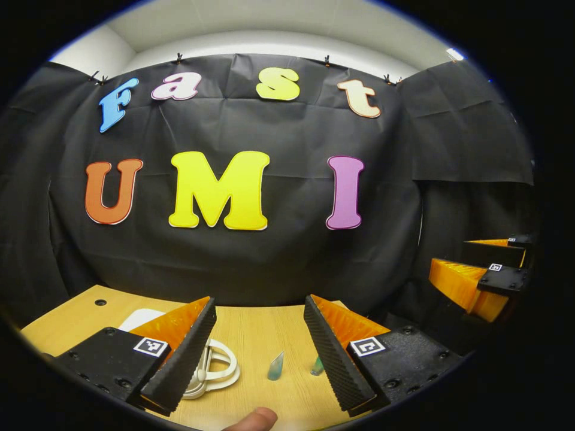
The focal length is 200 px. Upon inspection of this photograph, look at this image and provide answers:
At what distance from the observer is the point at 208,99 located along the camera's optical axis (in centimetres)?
56.6

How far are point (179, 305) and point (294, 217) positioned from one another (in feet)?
1.826

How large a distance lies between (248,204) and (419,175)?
70.2cm

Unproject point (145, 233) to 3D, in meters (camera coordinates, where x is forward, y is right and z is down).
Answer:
(0.530, -0.495, 0.070)

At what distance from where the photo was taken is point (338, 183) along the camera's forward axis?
648 mm

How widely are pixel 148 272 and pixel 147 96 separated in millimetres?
870

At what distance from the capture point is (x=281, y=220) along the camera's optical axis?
2.030 feet

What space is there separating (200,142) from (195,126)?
8.6cm

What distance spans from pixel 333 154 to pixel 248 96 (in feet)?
1.385

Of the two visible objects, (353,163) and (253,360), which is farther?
(353,163)

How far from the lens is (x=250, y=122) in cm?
60.2

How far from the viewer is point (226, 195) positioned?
1.914ft

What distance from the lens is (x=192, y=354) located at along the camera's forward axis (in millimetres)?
62

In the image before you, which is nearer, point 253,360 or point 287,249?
point 253,360

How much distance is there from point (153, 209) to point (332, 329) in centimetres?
67.2

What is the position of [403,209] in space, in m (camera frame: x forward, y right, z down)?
(0.684, 0.487, -0.028)

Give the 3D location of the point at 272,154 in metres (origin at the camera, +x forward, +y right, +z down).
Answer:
(0.617, -0.046, -0.238)

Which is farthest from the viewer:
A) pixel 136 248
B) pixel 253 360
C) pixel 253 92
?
pixel 253 92

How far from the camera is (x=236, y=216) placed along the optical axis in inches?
23.31

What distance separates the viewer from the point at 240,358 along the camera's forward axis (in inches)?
13.51

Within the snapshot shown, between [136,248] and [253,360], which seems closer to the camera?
[253,360]

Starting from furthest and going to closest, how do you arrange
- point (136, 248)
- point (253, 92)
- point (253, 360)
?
point (253, 92), point (136, 248), point (253, 360)

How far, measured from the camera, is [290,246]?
2.056ft
